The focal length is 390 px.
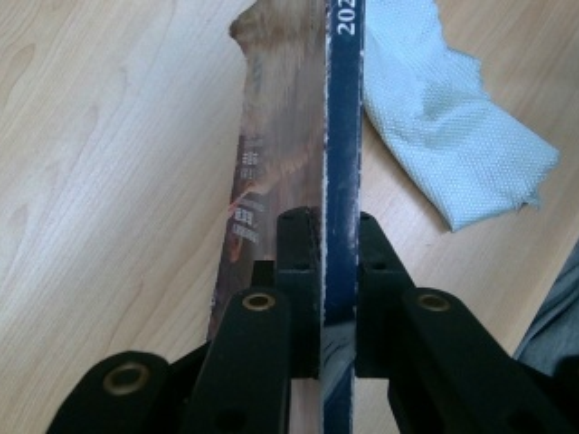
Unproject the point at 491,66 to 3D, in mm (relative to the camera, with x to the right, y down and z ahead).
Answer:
(160, -120, 311)

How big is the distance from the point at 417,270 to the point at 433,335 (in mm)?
246

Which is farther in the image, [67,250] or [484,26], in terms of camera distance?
[484,26]

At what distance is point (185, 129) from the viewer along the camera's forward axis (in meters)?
0.276

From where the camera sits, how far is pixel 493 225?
0.307m

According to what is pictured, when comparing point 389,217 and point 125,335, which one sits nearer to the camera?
point 125,335

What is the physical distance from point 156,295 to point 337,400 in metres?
0.219

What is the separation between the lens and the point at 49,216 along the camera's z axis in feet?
0.859

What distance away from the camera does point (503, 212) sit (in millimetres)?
291

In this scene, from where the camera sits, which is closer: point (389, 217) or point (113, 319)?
point (113, 319)

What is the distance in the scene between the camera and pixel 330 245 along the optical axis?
0.244 ft

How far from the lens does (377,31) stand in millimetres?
285

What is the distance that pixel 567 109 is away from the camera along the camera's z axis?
1.047ft

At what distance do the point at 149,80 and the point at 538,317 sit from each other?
0.393 meters

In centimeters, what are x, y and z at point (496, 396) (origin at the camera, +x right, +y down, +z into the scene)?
(2.7, 2.3, 5.1)

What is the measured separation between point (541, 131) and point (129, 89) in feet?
1.044

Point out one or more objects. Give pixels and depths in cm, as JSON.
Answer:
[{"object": "cloth", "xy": [446, 118], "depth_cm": 27.7}]

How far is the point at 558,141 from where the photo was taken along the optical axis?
317 mm
